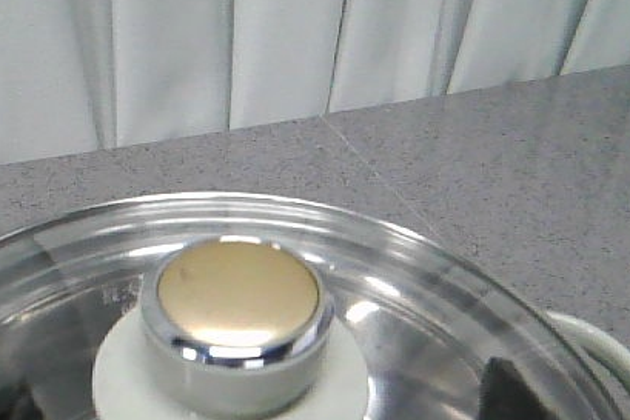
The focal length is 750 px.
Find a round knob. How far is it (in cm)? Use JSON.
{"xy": [234, 308], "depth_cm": 16.9}
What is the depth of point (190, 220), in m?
0.293
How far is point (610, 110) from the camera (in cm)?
70.8
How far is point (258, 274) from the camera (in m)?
0.178
